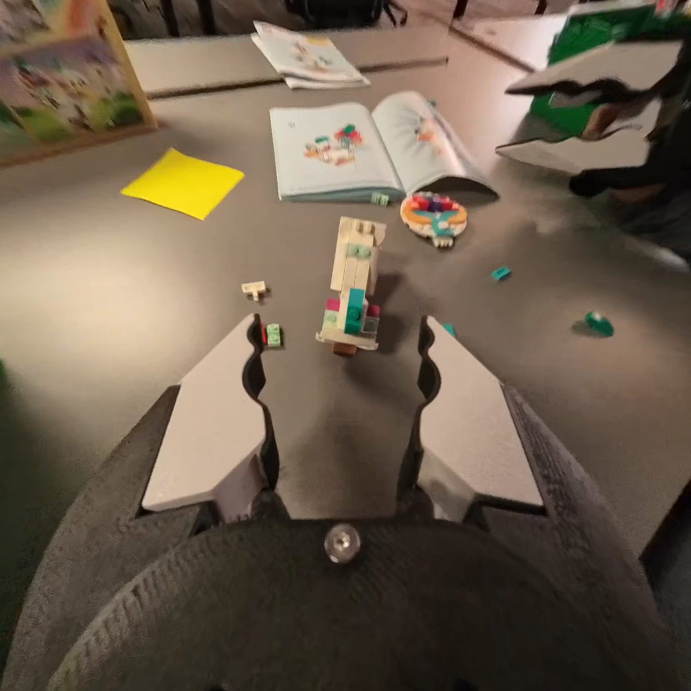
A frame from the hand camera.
- How far does the camera sit from point (78, 262) in centimeters?
- 21.3 centimetres
- If I'm looking through this camera, how far away is the round white disc at (433, 218) in centimeters?
- 26.8 centimetres
- how far is it the round white disc at (433, 218) to point (57, 367)
(in centimeters)
- 30.1 centimetres
